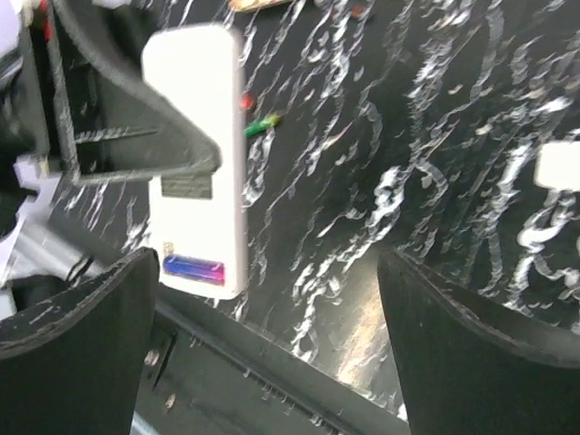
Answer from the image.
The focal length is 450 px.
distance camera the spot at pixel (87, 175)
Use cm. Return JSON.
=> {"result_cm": 22.7}
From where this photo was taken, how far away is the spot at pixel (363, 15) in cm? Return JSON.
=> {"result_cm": 47.9}
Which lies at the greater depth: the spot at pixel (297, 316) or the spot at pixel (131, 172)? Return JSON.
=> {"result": "spot at pixel (297, 316)"}
